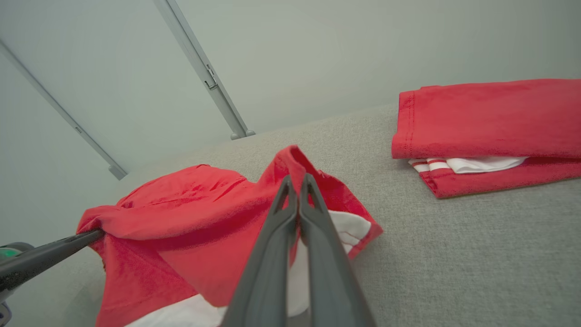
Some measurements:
- estimated depth of the surface at (41, 214): 93 centimetres
- estimated depth of the surface at (123, 61): 75 centimetres
- estimated depth of the surface at (530, 92): 21 centimetres
- estimated depth of the surface at (380, 183): 22 centimetres
- estimated depth of the surface at (192, 244): 17 centimetres
- estimated depth of the surface at (182, 146): 96 centimetres
